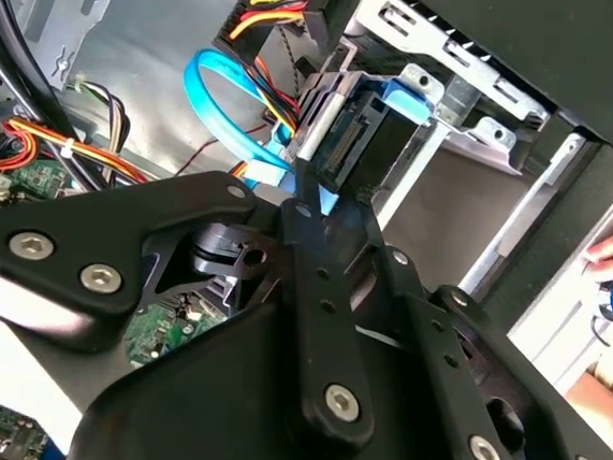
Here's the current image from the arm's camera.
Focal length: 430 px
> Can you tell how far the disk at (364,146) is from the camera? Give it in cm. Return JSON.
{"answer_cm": 16.2}
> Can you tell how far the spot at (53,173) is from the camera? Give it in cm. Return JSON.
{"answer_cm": 27.9}
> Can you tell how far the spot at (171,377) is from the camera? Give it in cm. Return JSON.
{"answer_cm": 6.2}
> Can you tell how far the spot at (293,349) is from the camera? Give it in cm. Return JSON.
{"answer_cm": 7.2}
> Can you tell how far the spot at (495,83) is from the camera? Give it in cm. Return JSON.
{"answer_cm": 14.5}
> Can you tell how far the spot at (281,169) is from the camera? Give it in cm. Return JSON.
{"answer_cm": 14.9}
